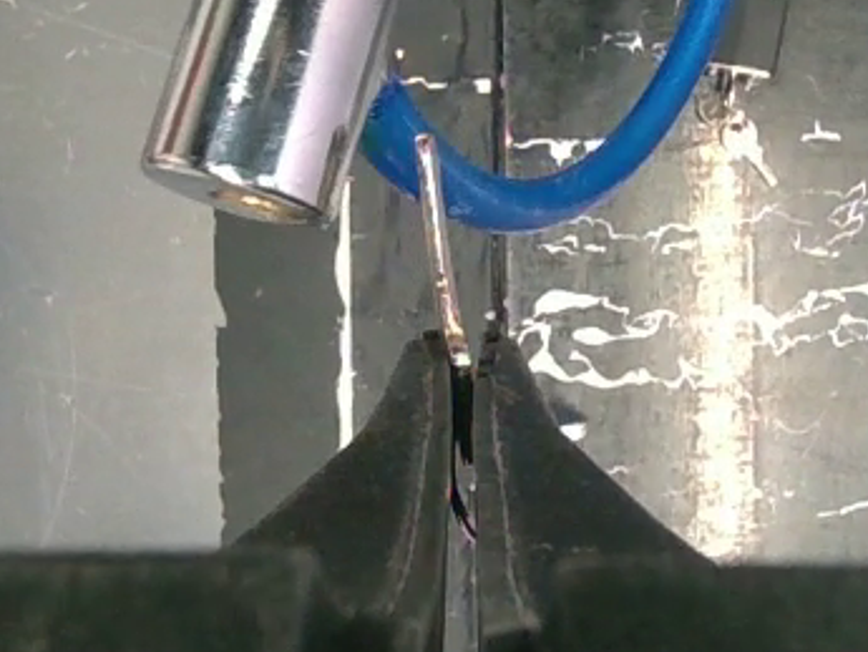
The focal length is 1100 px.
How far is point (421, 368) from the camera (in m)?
0.13
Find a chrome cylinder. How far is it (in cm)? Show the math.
Position in the image: (275, 79)
Endpoints: (192, 16), (379, 75)
Span in pixels = √((379 − 192)² + (75 − 16)²) = 196 px
Real span ≈ 2.3 cm
Depth = focal length × real span / span in pixels = 1100 × 2.3 / 196 = 12.9 cm
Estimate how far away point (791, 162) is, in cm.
45.6
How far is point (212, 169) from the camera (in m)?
0.12
